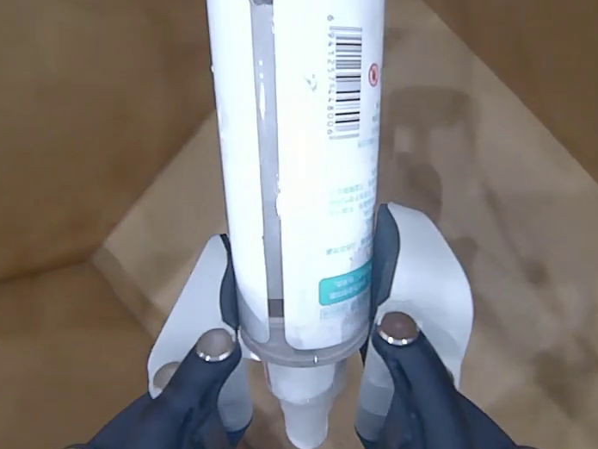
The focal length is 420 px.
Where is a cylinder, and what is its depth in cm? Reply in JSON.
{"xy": [292, 15], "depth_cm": 7.7}
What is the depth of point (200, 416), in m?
0.075
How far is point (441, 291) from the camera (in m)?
0.095
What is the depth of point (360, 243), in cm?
10.0
